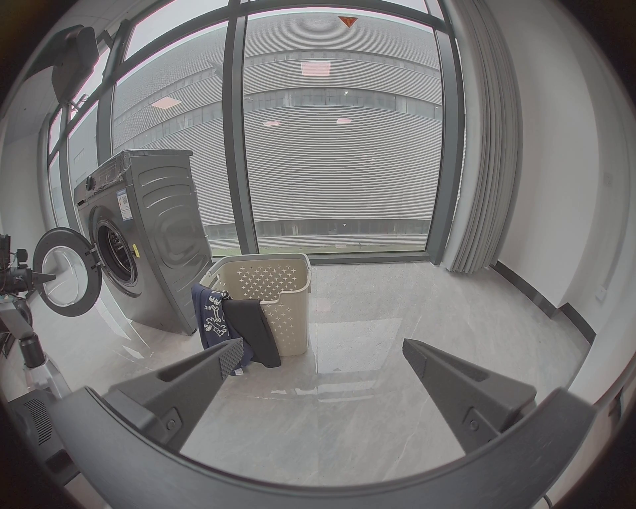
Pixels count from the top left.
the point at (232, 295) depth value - 28.1 in.
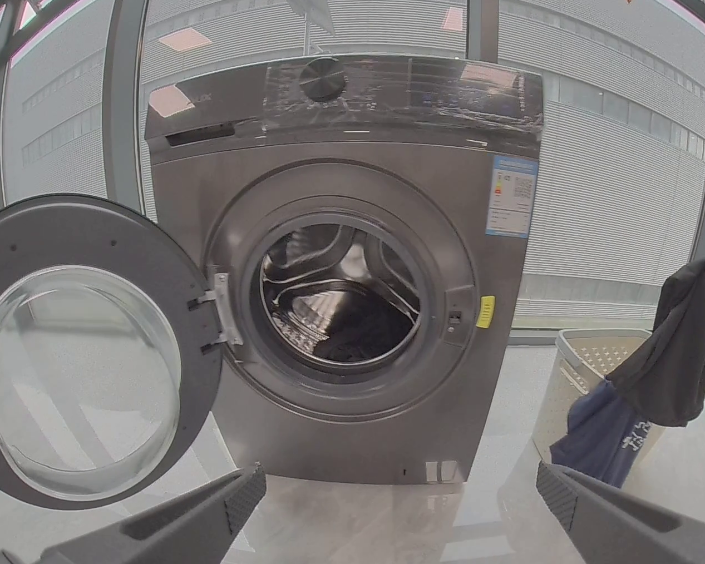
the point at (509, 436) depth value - 27.5 in.
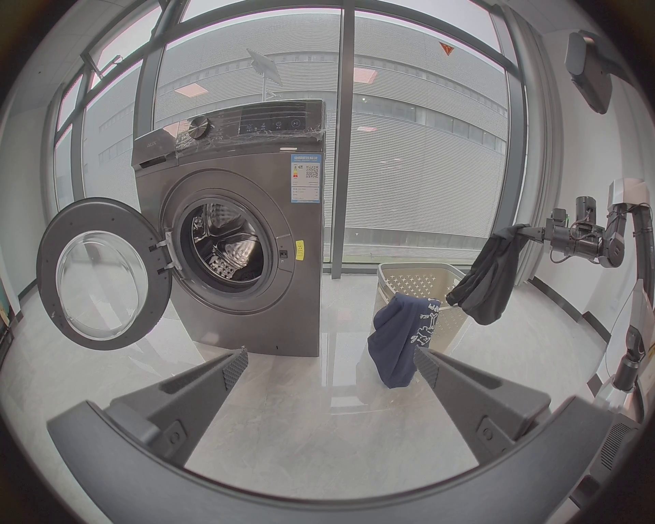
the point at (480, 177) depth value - 42.3 in.
